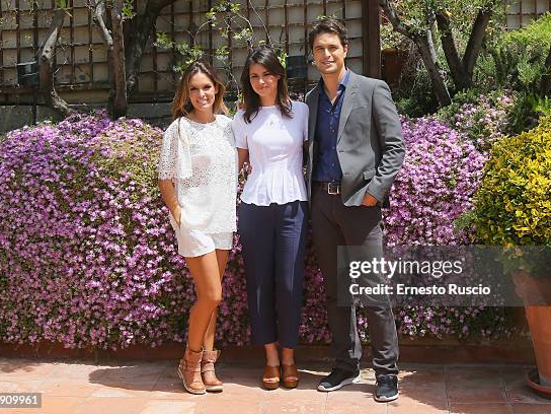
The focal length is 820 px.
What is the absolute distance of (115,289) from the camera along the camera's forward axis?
16.5ft

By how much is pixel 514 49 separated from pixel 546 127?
2.30m

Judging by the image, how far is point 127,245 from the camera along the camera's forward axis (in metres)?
5.02

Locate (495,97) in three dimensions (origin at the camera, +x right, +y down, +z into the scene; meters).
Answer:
(1.56, -0.77, 5.77)

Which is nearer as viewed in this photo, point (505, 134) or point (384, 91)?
point (384, 91)

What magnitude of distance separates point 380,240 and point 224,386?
4.11 feet

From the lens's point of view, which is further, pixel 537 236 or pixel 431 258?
pixel 431 258

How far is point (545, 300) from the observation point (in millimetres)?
4224

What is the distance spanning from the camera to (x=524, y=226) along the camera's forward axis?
4.07 meters

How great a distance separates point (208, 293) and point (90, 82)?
3455 mm

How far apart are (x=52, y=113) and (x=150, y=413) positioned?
367 cm

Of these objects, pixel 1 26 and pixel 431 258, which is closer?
pixel 431 258

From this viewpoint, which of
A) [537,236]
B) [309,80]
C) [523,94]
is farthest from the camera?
[309,80]

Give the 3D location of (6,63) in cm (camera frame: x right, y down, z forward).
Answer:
(-244, -130, 743)

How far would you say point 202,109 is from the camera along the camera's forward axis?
4491mm

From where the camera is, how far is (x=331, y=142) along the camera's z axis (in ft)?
14.5

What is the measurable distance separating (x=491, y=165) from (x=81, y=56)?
421 cm

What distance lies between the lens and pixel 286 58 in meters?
6.29

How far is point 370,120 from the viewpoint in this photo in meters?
4.35

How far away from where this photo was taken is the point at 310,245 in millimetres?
4885

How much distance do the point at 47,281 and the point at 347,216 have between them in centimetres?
201

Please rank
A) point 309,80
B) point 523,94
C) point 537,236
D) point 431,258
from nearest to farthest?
point 537,236 < point 431,258 < point 523,94 < point 309,80

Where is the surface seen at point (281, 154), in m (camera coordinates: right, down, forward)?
(0.03, -0.28, 4.46)
